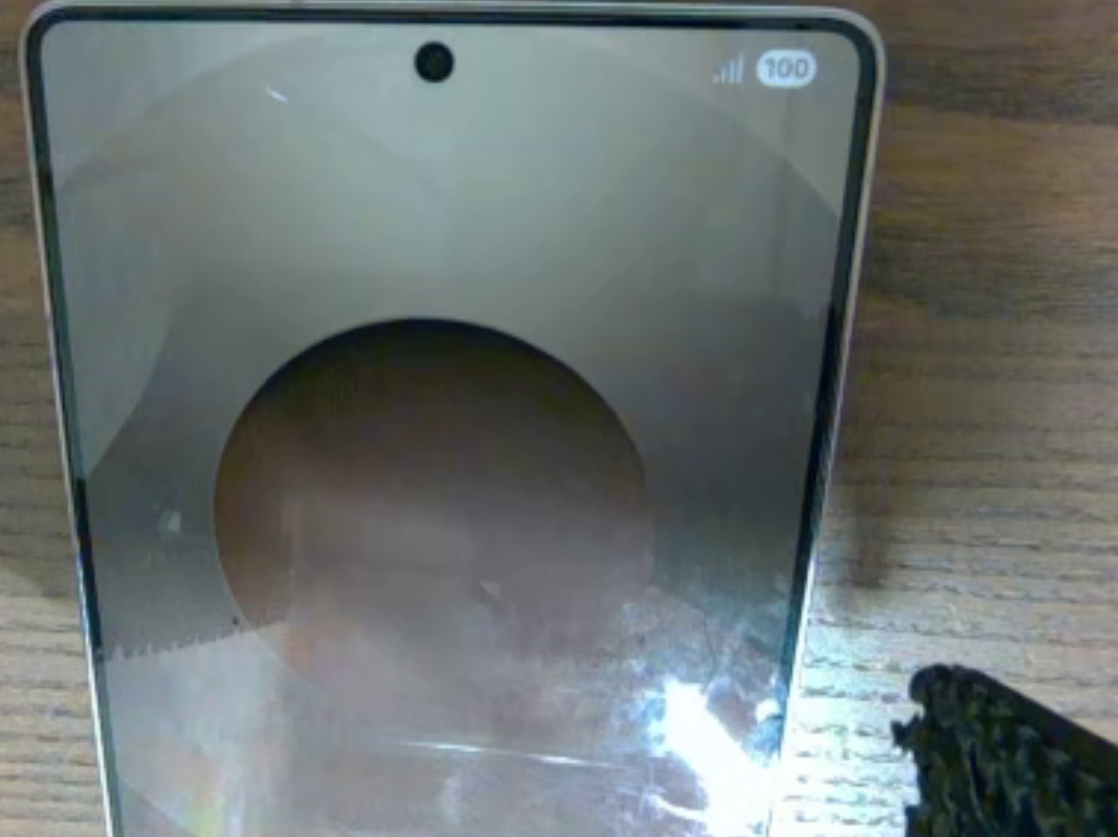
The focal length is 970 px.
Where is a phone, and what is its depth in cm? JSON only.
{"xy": [451, 232], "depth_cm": 8.9}
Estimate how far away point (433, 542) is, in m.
0.099
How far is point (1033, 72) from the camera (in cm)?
9.1
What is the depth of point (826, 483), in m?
0.105
